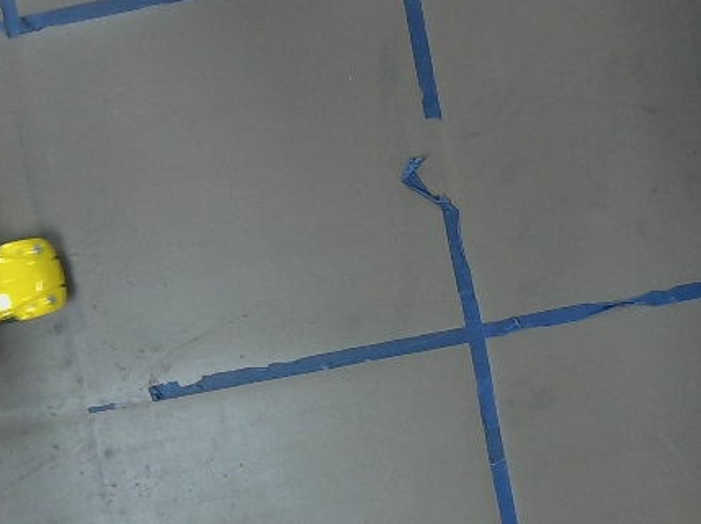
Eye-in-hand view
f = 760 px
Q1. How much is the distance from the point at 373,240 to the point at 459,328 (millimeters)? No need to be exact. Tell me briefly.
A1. About 77mm, straight-line.

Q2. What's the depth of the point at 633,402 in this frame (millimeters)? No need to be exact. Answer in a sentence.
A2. I'd estimate 462mm.

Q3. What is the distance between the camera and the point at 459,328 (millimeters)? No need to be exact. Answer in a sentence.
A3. It's 469mm away.

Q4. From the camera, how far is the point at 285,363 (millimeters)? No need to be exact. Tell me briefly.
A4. About 481mm.

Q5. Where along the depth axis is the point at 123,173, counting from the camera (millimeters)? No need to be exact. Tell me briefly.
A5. Depth: 481mm.

